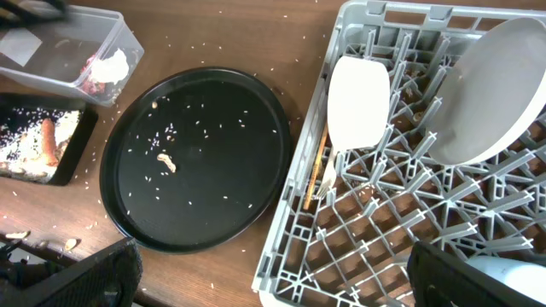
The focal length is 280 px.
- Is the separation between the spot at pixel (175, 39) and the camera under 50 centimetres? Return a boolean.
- False
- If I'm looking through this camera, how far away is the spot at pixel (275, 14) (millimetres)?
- 623 millimetres.
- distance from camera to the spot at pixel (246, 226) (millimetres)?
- 425 millimetres.
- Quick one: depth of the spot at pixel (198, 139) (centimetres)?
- 52.6 centimetres.
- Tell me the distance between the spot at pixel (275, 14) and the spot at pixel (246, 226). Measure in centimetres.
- 47.1 centimetres.
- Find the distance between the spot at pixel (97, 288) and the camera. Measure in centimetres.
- 7.4 centimetres.
